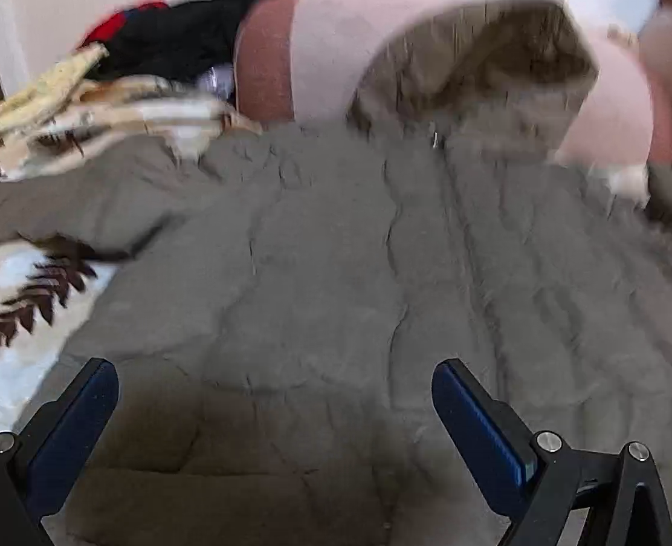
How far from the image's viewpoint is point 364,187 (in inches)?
12.72

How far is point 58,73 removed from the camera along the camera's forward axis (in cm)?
52.2

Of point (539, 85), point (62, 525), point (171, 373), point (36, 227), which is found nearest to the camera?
point (62, 525)

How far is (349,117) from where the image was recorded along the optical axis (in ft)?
1.319

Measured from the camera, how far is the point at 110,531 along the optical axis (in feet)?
0.368

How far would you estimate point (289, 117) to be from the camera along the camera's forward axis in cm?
51.0

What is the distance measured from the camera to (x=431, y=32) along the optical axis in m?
0.321

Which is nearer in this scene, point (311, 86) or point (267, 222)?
point (267, 222)

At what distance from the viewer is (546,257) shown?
268mm

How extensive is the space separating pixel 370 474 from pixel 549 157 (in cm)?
42.6

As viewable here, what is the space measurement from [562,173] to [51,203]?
550 millimetres

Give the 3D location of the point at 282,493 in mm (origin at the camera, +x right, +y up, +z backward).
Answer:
(-19, -96, -140)

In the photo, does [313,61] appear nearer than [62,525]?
No

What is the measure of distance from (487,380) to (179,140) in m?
0.453

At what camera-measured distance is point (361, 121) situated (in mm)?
385

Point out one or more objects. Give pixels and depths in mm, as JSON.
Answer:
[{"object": "pink pillow", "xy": [327, 49], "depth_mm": 457}, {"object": "large grey-olive quilted coat", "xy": [327, 261], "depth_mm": 250}]

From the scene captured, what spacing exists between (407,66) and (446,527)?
391 millimetres

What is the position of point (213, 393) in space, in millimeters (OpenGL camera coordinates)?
(-60, -61, -172)
